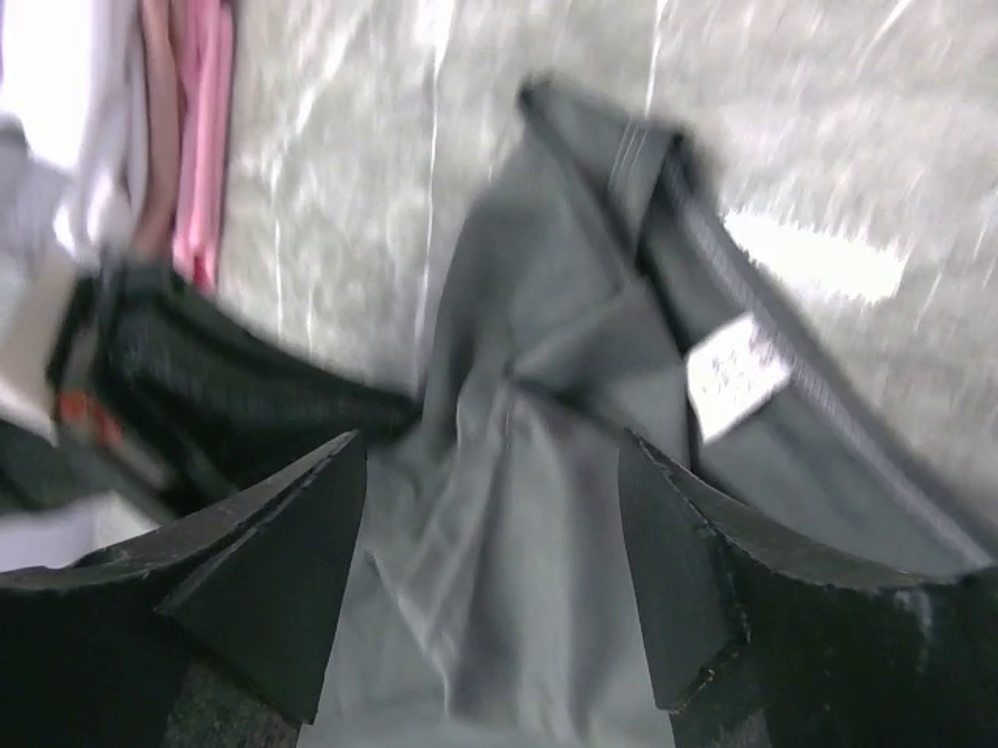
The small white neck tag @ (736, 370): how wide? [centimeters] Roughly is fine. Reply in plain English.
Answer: It measures about 3 cm.
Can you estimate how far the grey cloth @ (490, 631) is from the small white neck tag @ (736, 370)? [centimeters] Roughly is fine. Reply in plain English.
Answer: About 15 cm apart.
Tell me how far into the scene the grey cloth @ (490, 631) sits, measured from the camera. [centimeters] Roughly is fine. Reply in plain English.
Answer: I'd estimate 25 cm.
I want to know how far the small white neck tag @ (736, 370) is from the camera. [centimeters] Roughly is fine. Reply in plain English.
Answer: Maybe 18 cm.
